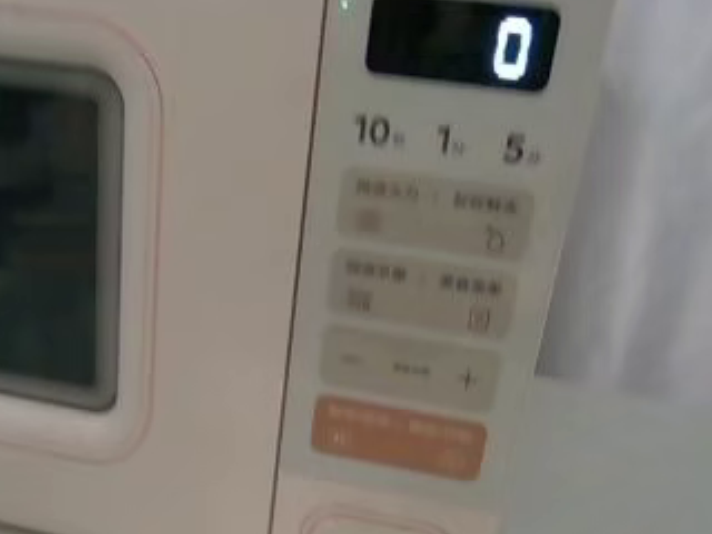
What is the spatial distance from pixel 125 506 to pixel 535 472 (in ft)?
0.763

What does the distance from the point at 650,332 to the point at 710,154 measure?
0.423 feet

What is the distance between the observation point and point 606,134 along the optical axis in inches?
24.40

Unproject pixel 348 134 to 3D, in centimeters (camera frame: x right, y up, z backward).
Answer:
(-0.3, 4.0, -27.4)

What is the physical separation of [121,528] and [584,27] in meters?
0.242

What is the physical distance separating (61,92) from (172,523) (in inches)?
6.50

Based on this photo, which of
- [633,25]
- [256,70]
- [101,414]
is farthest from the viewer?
[633,25]

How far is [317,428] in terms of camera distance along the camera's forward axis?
0.305m

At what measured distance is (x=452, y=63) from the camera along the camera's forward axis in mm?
263

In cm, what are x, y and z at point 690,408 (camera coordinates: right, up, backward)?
(21.2, -9.1, -57.5)

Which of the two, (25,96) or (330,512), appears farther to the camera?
(330,512)

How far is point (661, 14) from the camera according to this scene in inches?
23.47

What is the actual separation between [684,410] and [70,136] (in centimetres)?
43.4

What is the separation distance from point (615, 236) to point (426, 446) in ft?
1.245

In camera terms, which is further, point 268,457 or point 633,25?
point 633,25

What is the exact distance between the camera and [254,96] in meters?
0.275

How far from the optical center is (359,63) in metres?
0.267

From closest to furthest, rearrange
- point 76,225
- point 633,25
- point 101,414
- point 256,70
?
point 256,70 < point 76,225 < point 101,414 < point 633,25

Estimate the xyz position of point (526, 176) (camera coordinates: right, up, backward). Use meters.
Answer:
(0.050, 0.026, -0.271)

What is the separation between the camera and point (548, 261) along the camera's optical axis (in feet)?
0.910

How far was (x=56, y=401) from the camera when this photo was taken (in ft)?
1.068

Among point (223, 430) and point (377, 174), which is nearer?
point (377, 174)

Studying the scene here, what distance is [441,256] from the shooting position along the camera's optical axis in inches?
11.06
